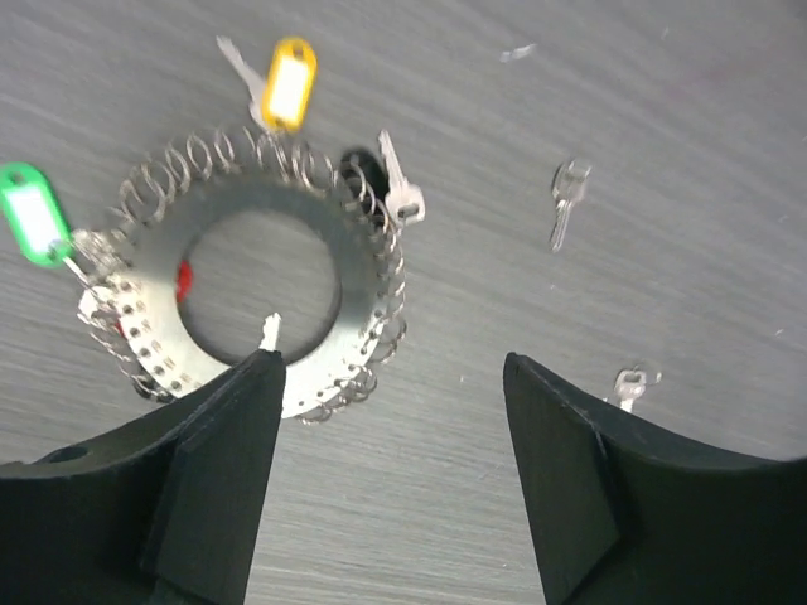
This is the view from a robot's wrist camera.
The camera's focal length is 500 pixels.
Along the gripper's pointing direction, the yellow key tag at column 293, row 72 lies ahead of the fingertips by 17 cm.
Along the tool axis, the silver key at column 573, row 173 sits beyond the tool tip by 19 cm.
The lateral correction needed for the silver key at column 573, row 173 is to the right.
Right now, the green key tag at column 29, row 202 is 20 cm from the gripper tips.
